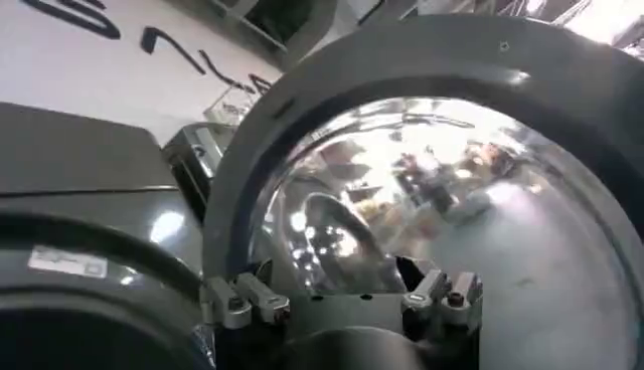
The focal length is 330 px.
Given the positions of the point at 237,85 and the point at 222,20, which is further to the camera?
the point at 222,20

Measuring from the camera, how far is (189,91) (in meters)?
2.473

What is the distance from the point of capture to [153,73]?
221.6 centimetres

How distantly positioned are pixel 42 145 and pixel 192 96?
2244 millimetres

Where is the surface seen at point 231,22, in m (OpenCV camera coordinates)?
(-1.170, -2.143, 4.246)

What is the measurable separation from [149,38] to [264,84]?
5.624 feet

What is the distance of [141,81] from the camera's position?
6.775 ft

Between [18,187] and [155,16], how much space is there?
2.931 meters

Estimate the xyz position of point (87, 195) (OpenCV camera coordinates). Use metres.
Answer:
(-0.306, 0.008, 0.428)

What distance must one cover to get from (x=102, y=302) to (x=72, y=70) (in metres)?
1.787

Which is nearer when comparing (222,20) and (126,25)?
(126,25)

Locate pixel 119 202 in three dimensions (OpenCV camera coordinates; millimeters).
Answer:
(-284, 19, 461)

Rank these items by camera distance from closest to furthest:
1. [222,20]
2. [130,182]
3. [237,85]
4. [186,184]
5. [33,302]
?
[33,302] < [130,182] < [186,184] < [237,85] < [222,20]

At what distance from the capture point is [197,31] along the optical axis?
10.698 feet

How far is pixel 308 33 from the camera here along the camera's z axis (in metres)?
5.259

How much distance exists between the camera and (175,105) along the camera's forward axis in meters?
2.230

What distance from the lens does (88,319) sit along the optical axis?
0.358 m

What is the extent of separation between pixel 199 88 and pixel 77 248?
2492 mm

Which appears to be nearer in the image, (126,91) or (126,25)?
(126,91)

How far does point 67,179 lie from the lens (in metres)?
0.418

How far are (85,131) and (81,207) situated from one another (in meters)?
0.137

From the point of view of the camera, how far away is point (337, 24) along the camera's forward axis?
5.434m

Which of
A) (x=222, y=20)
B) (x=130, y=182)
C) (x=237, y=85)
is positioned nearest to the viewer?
(x=130, y=182)
